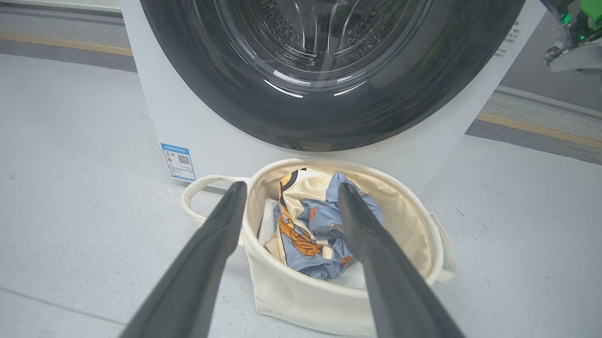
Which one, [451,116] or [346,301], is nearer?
[346,301]

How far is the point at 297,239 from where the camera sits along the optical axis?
0.38m

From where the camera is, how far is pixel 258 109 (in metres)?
0.40

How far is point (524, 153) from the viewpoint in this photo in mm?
1038

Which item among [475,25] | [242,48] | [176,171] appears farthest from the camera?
[176,171]

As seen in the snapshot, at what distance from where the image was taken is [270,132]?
41.6cm

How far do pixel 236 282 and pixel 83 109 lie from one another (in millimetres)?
928

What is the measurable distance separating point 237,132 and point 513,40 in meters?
0.47

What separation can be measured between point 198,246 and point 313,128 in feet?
1.13

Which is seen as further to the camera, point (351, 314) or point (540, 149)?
point (540, 149)

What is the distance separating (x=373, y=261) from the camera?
2.73 inches

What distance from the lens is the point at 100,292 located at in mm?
412

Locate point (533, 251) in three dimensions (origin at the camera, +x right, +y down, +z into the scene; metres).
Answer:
(0.663, 0.247, 0.628)

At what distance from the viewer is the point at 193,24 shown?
336mm

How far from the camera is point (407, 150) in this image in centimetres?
44.1

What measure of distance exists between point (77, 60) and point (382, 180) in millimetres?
1598

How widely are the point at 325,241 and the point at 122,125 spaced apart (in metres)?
0.86

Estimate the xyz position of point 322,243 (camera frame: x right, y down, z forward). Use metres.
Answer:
(0.035, 0.129, 0.376)

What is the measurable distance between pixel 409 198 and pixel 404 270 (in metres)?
0.39

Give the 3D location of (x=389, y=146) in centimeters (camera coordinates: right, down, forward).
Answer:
(16.7, -3.5, 44.0)

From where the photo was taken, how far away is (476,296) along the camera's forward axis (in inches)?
19.86

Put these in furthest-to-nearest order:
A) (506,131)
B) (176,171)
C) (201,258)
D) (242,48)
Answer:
(506,131), (176,171), (242,48), (201,258)

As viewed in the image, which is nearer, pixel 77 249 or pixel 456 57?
pixel 456 57
